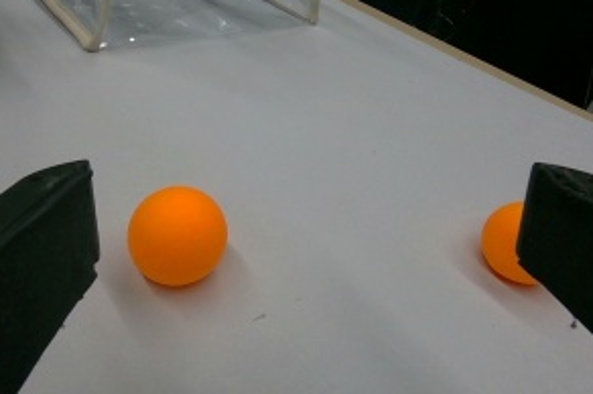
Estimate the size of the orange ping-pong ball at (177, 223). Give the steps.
Physical size: about 3.7 cm
Endpoints: (177, 187), (177, 285)
Size in the image = 285 - 187 = 98 px
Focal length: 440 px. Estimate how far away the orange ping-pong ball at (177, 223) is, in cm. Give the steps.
Distance = focal length * physical size / size in the image = 440 * 3.7 / 98 = 16.6 cm
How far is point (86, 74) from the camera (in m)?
0.306
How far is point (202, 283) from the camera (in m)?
0.186
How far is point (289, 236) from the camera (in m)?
0.217
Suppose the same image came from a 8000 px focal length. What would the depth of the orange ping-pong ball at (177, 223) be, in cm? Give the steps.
Distance = focal length * physical size / size in the image = 8000 * 3.7 / 98 = 302.0 cm
